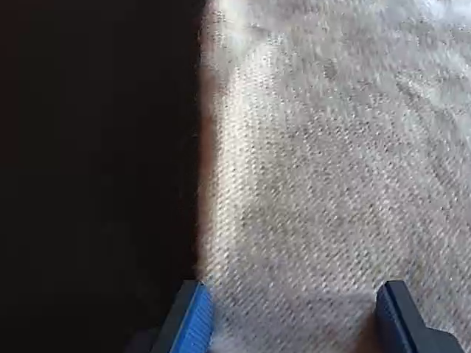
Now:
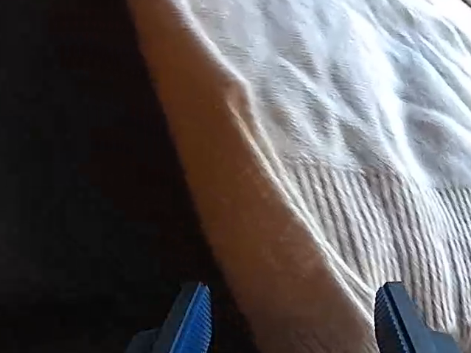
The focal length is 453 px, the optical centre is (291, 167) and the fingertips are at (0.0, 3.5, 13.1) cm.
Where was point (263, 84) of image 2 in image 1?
[455, 299]
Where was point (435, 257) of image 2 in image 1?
out of view
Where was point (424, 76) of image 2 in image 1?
out of view
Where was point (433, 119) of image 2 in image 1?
out of view
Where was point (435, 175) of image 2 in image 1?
out of view
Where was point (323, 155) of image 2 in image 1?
out of view
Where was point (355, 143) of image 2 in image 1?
out of view
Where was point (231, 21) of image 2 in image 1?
[395, 216]
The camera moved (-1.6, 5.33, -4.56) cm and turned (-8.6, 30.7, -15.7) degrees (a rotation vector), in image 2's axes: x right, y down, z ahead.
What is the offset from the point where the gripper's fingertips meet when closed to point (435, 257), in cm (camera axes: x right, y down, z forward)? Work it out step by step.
Same point in image 1: out of view, so can't triangulate
Depth by eye ≈ 19.7 cm
Right of the camera ≈ 6.6 cm
Down from the camera ≈ 4.1 cm
Offset = (right, down, depth) - fingertips = (6.6, 4.1, 19.7) - (0.0, 3.5, 13.1) = (6.6, 0.6, 6.6) cm
Between the fingers? no
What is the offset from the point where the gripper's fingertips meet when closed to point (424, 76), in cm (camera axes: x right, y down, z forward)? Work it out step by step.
Same point in image 1: out of view, so can't triangulate
Depth by eye ≈ 26.3 cm
Right of the camera ≈ 8.1 cm
Down from the camera ≈ -5.6 cm
Offset = (right, down, depth) - fingertips = (8.1, -5.6, 26.3) - (0.0, 3.5, 13.1) = (8.1, -9.1, 13.2) cm
Between the fingers? no
